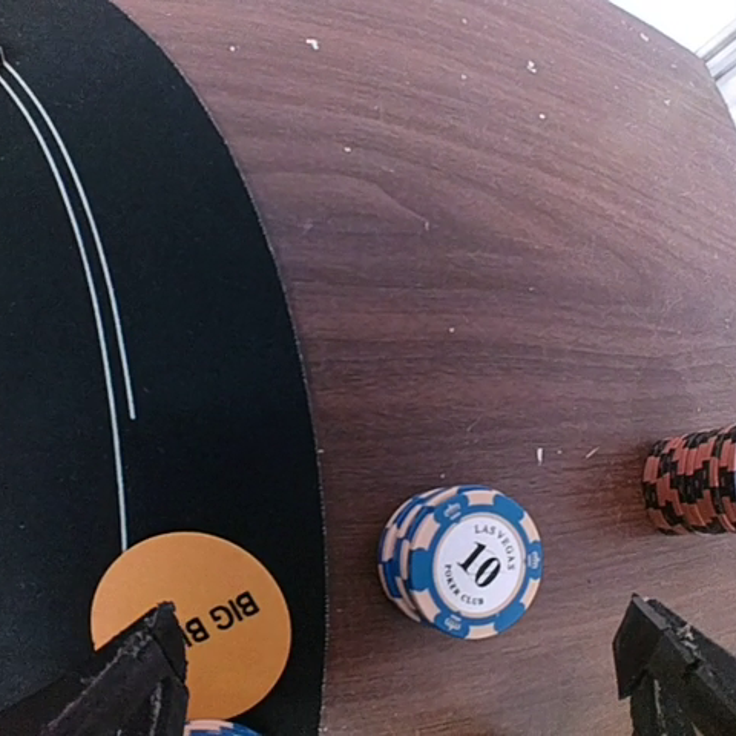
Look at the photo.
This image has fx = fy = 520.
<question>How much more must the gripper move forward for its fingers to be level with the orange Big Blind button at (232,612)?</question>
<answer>Measured along the approach axis, the fingertips are short of the orange Big Blind button at (232,612) by 1.4 centimetres.</answer>
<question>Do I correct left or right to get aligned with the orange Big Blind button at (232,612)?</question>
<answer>The lateral correction needed for the orange Big Blind button at (232,612) is to the left.</answer>
